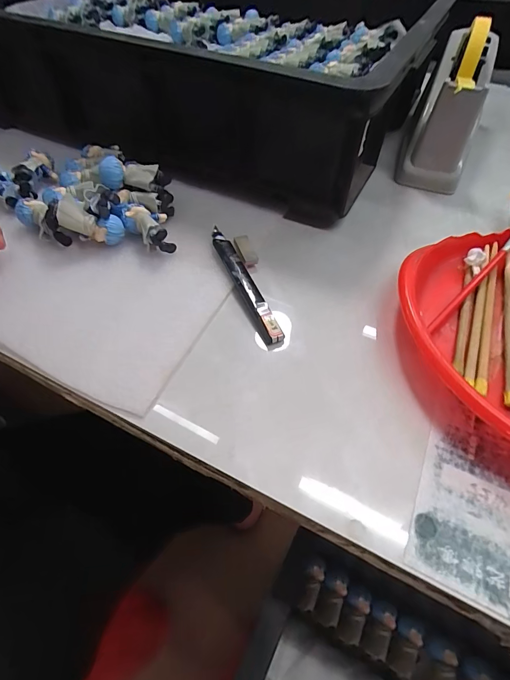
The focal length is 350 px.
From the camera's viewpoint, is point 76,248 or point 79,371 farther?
point 76,248

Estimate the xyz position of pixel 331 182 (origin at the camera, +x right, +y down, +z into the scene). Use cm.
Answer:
(7.4, -15.2, 33.5)

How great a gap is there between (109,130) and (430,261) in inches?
14.86

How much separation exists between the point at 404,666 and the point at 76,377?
1.346ft

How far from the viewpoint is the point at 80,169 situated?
14.59 inches

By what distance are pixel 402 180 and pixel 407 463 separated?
1.088 feet

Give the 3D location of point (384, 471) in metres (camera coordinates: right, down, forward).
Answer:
(0.082, 0.084, 0.219)

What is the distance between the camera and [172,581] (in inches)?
28.72

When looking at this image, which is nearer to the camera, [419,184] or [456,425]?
[456,425]

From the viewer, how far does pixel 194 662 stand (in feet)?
2.35

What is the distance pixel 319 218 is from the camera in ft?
1.17

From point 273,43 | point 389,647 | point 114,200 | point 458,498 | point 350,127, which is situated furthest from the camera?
point 273,43

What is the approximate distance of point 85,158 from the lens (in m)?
0.38

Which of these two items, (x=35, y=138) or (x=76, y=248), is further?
(x=35, y=138)

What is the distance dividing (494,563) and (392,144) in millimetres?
469

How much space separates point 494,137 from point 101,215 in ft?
1.90

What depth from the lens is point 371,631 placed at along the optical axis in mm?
359

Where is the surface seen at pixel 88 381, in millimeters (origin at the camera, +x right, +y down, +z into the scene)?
(-119, 30, 248)

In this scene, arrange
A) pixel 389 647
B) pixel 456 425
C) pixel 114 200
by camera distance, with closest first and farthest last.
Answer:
pixel 456 425
pixel 114 200
pixel 389 647

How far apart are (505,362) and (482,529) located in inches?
4.85

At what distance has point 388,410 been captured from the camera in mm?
244

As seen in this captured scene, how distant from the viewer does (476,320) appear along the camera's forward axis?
279 millimetres

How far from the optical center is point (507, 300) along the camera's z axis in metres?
0.29
